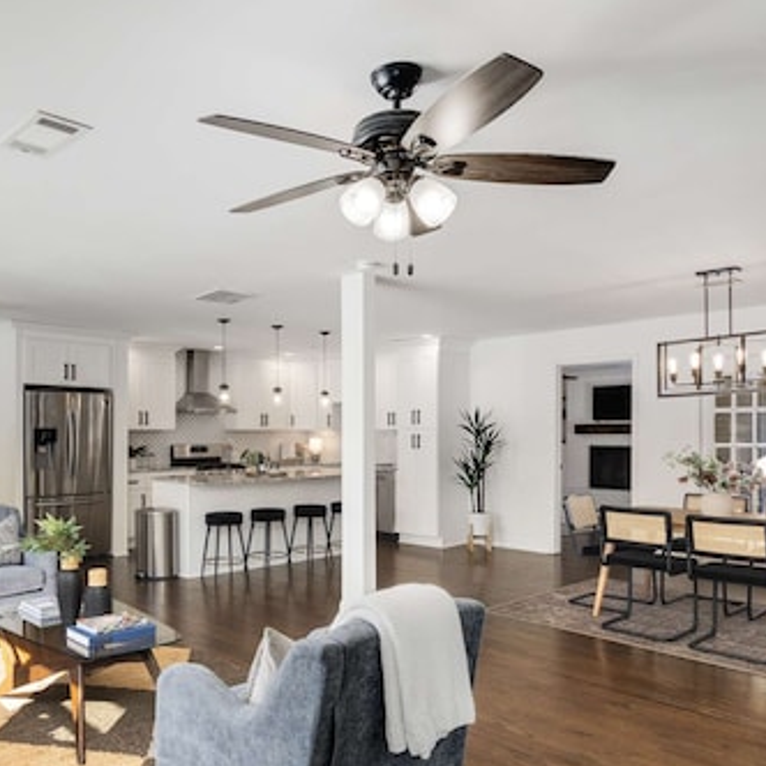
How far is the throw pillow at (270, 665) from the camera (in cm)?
227.7
